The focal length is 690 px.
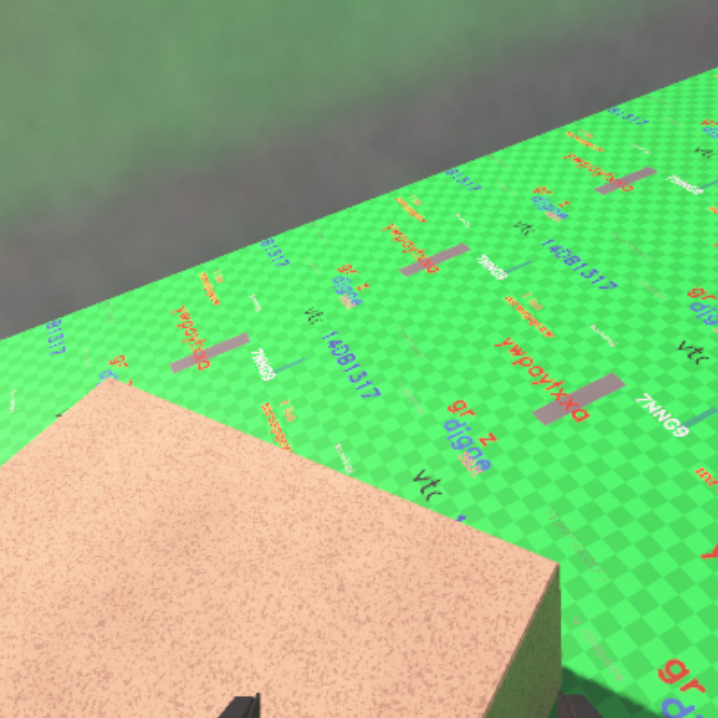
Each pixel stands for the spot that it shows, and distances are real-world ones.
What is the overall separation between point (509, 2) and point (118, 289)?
0.475 meters

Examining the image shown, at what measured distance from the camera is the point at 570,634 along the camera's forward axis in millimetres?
273

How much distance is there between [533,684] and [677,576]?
0.103 m

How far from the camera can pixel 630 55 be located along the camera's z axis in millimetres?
756

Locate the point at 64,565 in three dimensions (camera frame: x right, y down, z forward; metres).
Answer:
(-0.100, 0.070, 0.242)

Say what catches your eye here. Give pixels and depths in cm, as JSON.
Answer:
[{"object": "box", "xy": [193, 610], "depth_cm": 21.8}]

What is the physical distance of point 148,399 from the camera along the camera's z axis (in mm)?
299

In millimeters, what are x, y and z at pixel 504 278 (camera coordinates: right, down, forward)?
(99, -54, 458)

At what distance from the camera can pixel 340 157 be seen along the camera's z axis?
27.29 inches

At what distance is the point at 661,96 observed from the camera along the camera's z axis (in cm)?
61.5

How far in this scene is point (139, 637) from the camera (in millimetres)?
215

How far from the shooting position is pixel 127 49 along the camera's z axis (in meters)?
0.571

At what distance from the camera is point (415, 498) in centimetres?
33.9
